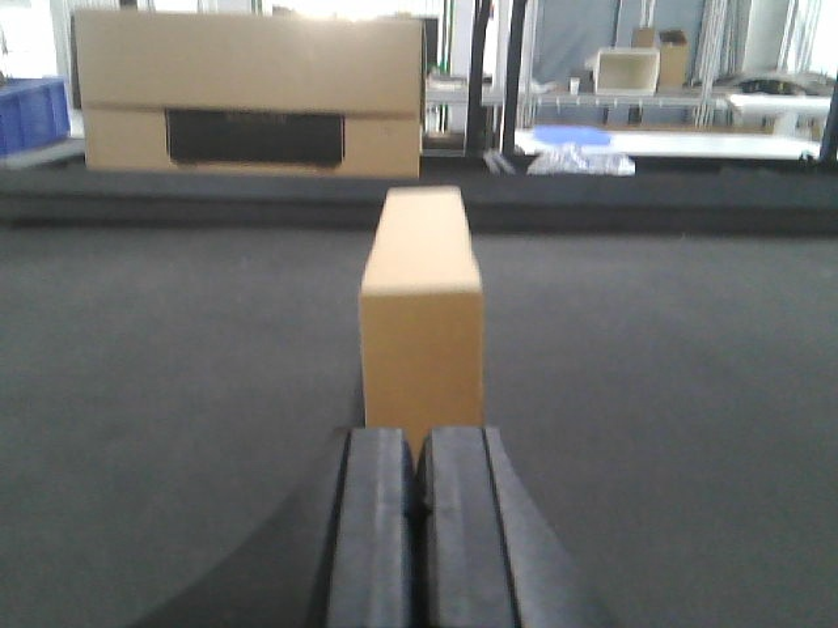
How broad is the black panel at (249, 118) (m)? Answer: 0.075 m.
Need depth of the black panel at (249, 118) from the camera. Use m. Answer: 0.921 m.
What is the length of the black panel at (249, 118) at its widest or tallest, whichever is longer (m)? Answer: 0.251 m.
